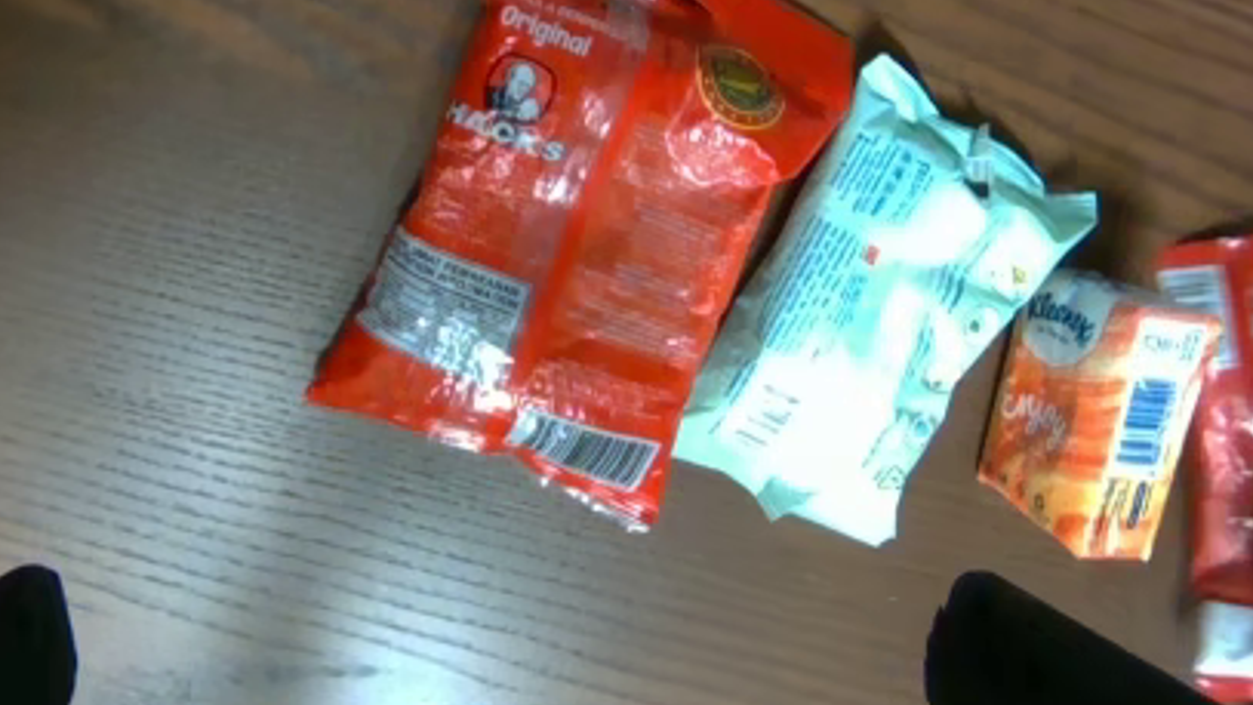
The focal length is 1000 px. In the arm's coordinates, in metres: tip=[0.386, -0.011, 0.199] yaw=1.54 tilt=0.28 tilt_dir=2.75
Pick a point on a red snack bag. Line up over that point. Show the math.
Red snack bag: at (654, 84)
Where the gripper would land: (422, 271)
Offset right in the image ≈ 0.059 m
Offset up in the image ≈ 0.050 m
Image right, in the arm's axes = (cos(yaw), sin(yaw)) = (cos(1.54), sin(1.54)) = (0.031, 1.000)
Image up, in the arm's axes = (-sin(yaw), cos(yaw)) = (-1.000, 0.031)
Move = offset right × image right + offset up × image up = 0.059 × (0.031, 1.000) + 0.050 × (-1.000, 0.031) = (-0.048, 0.061) m
New position = tip + move = (0.386, -0.011) + (-0.048, 0.061) = (0.338, 0.050) m
Length of the move = √((-0.048)² + 0.061²) = 0.078 m
Already lined up (within 0.02 m)? 0.078 ≥ 0.02, so no
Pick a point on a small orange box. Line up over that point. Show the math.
Small orange box: at (1112, 346)
Where the gripper would land: (422, 271)
Offset right in the image ≈ 0.188 m
Offset up in the image ≈ -0.018 m
Image right, in the arm's axes = (cos(yaw), sin(yaw)) = (cos(1.54), sin(1.54)) = (0.031, 1.000)
Image up, in the arm's axes = (-sin(yaw), cos(yaw)) = (-1.000, 0.031)
Move = offset right × image right + offset up × image up = 0.188 × (0.031, 1.000) + (-0.018) × (-1.000, 0.031) = (0.024, 0.187) m
New position = tip + move = (0.386, -0.011) + (0.024, 0.187) = (0.410, 0.176) m
Length of the move = √(0.024² + 0.187²) = 0.189 m
Already lined up (within 0.02 m)? 0.189 ≥ 0.02, so no
